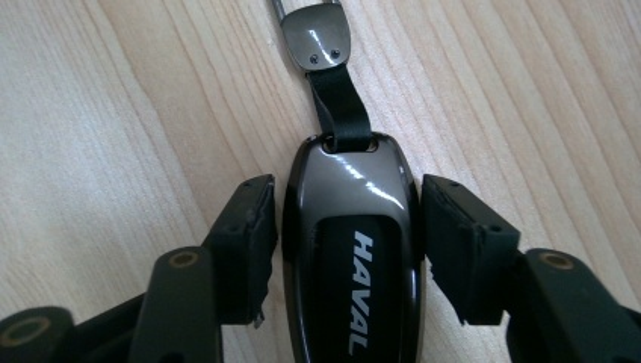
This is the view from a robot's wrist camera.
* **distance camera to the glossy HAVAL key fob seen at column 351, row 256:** 8 cm.
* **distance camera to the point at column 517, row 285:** 6 cm.
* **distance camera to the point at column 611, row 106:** 11 cm.
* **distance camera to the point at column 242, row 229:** 7 cm.
